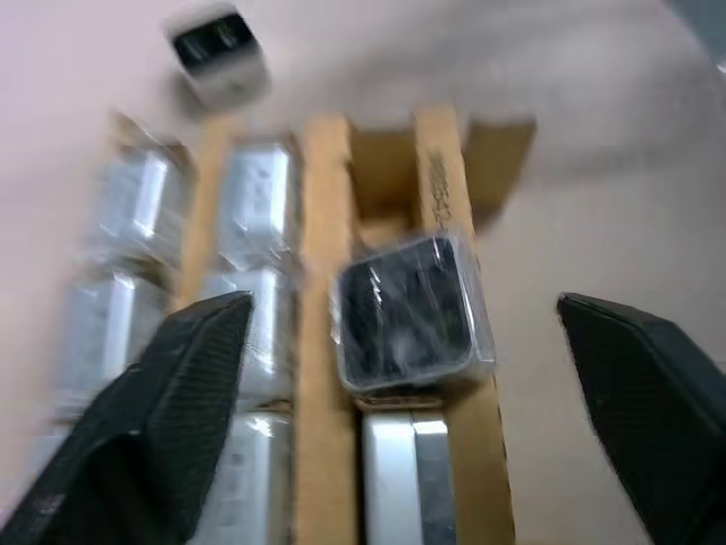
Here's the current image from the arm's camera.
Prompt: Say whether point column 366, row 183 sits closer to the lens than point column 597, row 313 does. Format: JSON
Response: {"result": false}

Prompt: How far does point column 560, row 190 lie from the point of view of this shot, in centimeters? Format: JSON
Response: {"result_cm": 20}

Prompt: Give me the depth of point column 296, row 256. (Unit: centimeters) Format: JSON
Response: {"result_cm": 15}

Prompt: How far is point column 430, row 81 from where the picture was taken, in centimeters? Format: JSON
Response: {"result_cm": 23}

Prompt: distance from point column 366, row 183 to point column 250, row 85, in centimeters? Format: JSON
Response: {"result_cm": 10}

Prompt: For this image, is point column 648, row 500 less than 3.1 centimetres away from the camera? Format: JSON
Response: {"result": false}

